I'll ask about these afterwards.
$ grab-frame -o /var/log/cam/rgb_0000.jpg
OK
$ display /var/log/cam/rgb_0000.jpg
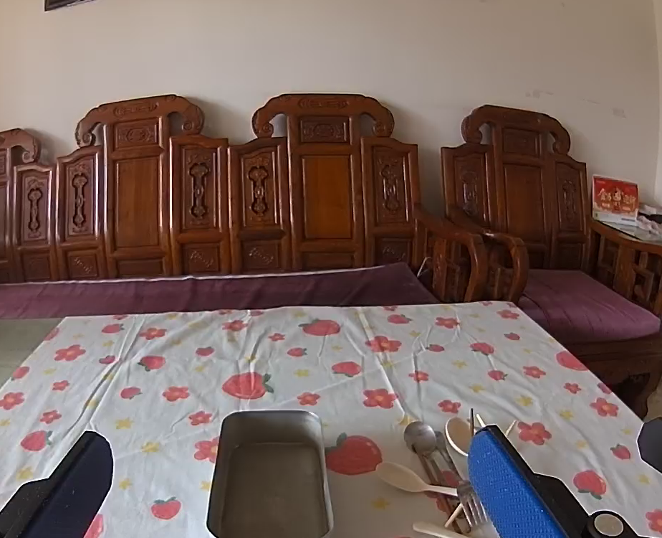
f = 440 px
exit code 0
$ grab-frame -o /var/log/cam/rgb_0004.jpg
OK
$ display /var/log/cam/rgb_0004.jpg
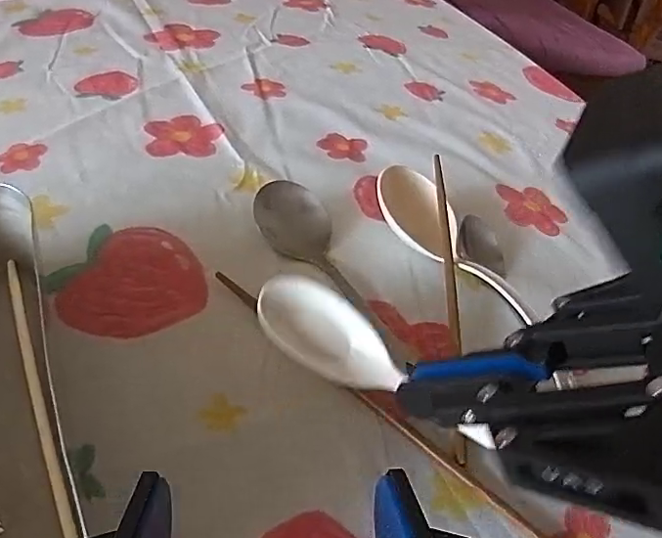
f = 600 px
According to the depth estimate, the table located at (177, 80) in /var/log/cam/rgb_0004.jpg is 17.7 inches from the camera.
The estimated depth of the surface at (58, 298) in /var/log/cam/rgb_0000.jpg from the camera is 50.8 inches.
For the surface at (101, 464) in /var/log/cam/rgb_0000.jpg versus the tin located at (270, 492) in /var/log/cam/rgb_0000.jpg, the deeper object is the tin located at (270, 492) in /var/log/cam/rgb_0000.jpg.
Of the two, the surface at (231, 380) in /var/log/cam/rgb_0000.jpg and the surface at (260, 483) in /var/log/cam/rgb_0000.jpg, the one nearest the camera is the surface at (260, 483) in /var/log/cam/rgb_0000.jpg.
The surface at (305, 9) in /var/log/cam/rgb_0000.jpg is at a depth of 58.3 inches.
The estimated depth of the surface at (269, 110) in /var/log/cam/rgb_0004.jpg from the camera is 17.1 inches.
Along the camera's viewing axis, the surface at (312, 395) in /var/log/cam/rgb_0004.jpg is 10.3 inches out.
